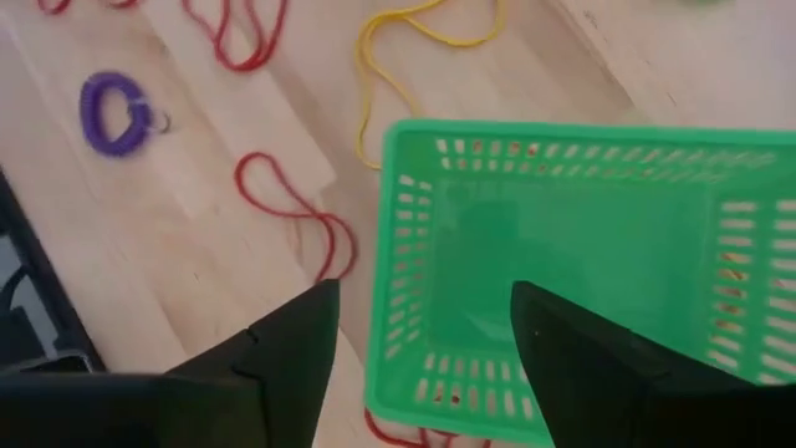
The left/right displacement of the green basket @ <637, 217> relative to the tool tip is 10.3 centimetres right.
